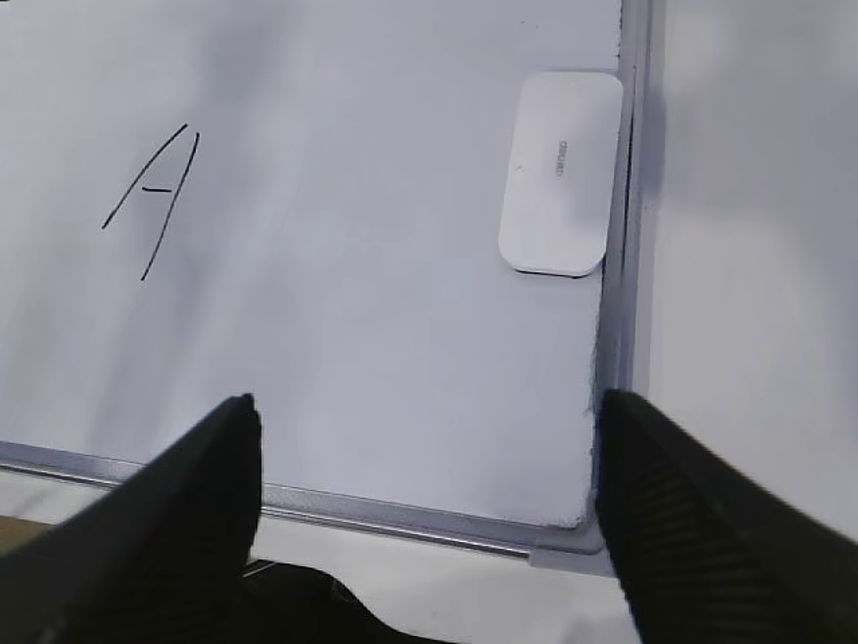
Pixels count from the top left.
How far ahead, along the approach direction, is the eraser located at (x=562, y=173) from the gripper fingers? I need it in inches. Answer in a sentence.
The remaining forward travel before the fingers are even with the eraser located at (x=562, y=173) is 11.0 inches.
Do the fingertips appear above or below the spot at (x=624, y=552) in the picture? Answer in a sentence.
The fingertips appear above the spot at (x=624, y=552) in the picture.
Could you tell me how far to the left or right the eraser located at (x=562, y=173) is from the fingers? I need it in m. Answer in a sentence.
The lateral move that lines the hand up with the eraser located at (x=562, y=173) is 0.085 meters to the right.
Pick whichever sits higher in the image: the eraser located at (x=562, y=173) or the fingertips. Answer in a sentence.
The eraser located at (x=562, y=173) is higher in the image.
